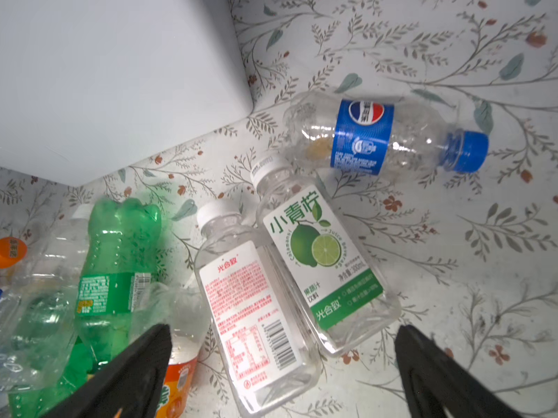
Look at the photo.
**What's the depth of the red-labelled square bottle near (247, 307) in this frame?**
Roughly 17.9cm.

**I'm checking: the blue-labelled bottle near (370, 138) further than 7cm from the camera? Answer yes or no.**
Yes.

**What distance separates the surface at (500, 271) from the camera?**
Roughly 18.2cm.

